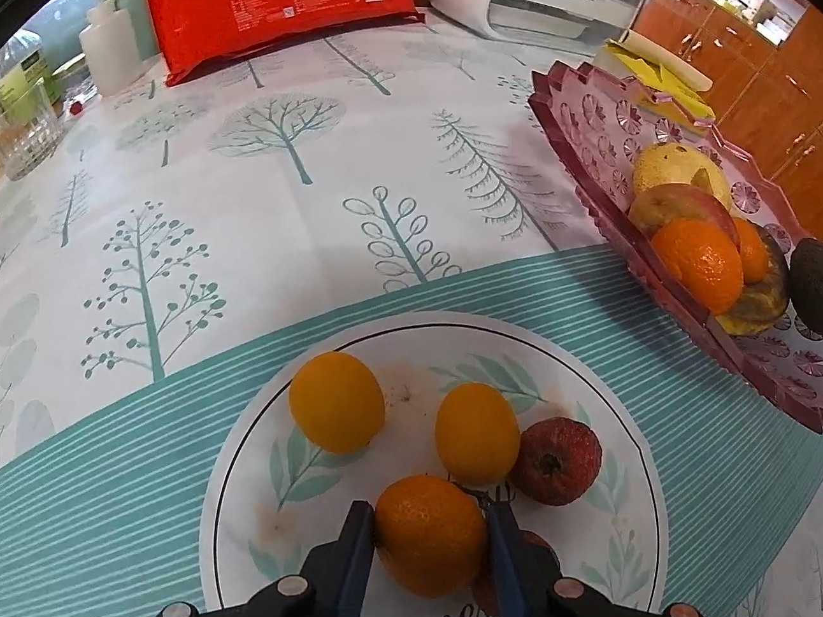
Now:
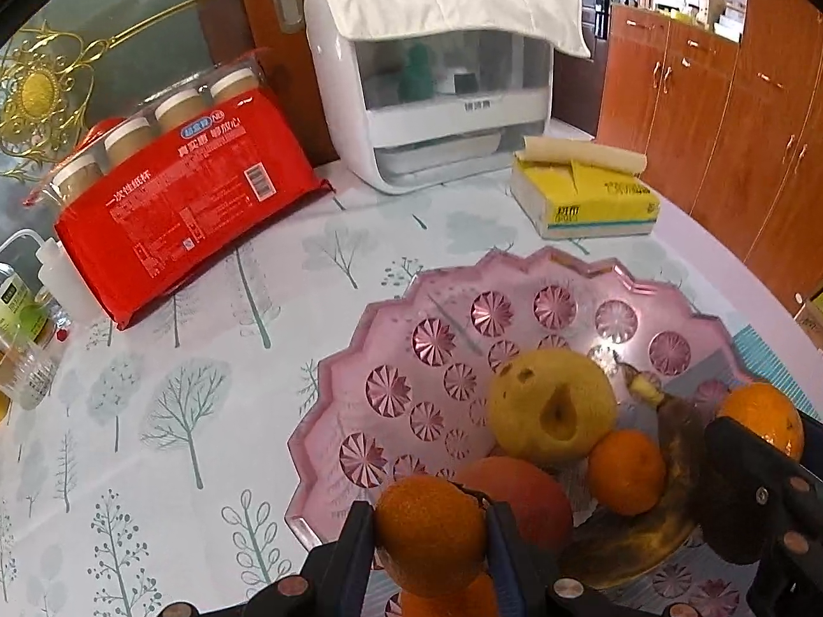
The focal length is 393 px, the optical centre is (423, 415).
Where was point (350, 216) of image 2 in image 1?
[448, 39]
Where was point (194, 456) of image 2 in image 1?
[297, 158]
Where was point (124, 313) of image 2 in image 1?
[188, 63]
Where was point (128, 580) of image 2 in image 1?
[162, 295]
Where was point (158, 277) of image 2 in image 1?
[244, 33]
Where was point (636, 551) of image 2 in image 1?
[759, 303]
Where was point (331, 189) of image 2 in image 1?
[422, 21]
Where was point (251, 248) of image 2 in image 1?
[342, 39]
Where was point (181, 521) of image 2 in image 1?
[275, 214]
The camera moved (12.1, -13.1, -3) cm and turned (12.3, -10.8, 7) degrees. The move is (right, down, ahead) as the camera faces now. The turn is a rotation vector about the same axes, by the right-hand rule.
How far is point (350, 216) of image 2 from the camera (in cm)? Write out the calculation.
In image 1: (448, 39)
Lens distortion: too large to triangulate
Depth ≈ 38.2 cm
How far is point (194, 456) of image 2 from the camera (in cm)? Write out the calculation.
In image 1: (297, 158)
Lens distortion: too large to triangulate
Depth ≈ 25.7 cm
